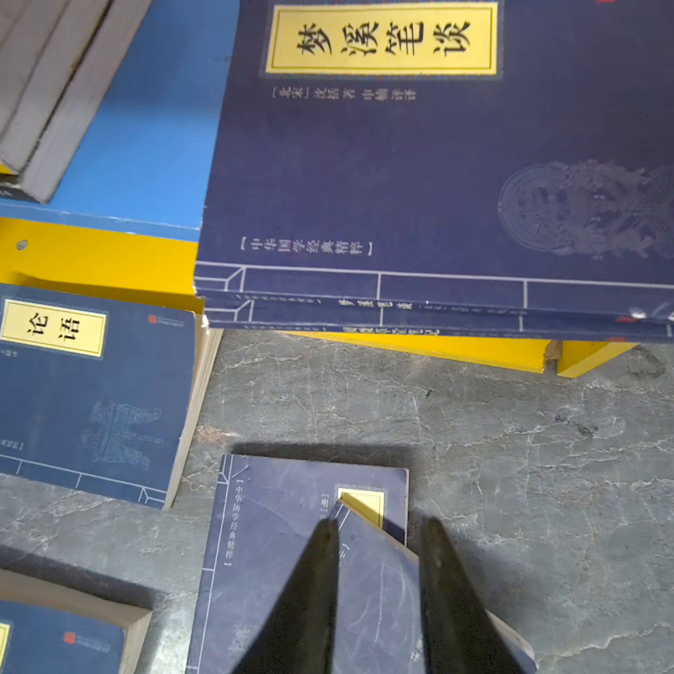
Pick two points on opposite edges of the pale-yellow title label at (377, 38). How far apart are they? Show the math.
Real span: about 8.9 cm
Opposite edges: (269, 39), (497, 38)
Span in pixels = sqrt((497 - 269)^2 + (39 - 38)^2) = 228 px
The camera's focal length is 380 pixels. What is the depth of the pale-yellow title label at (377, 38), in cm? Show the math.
Depth = focal length * real span / span in pixels = 380 * 8.9 / 228 = 14.8 cm
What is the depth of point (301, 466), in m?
0.256
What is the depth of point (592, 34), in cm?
14.3
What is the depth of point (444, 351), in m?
0.278
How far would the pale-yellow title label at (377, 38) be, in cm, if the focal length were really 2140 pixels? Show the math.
Depth = focal length * real span / span in pixels = 2140 * 8.9 / 228 = 83.5 cm
